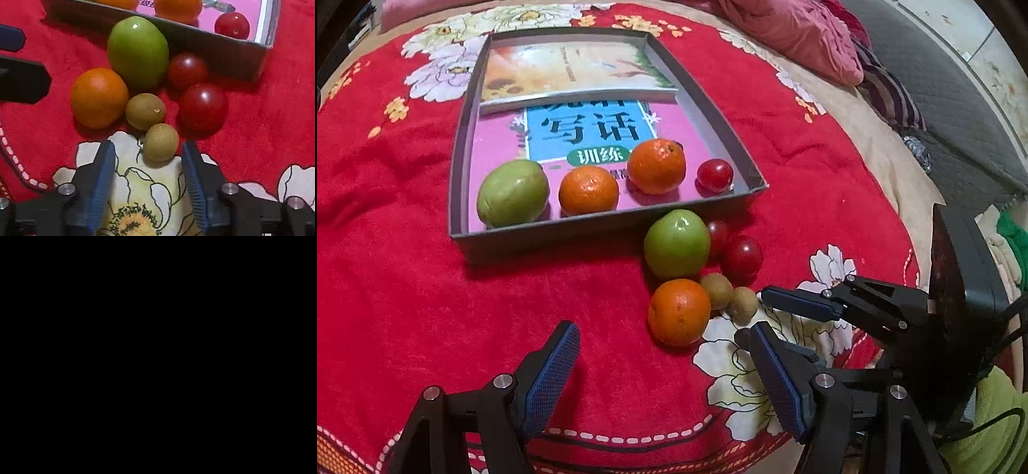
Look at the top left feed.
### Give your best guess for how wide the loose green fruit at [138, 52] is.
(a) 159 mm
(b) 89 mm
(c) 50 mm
c

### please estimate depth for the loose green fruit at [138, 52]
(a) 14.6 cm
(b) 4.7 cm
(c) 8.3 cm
a

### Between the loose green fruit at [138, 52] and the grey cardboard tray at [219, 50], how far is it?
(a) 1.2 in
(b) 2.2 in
b

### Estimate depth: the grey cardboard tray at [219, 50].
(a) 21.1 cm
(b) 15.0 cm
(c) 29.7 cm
b

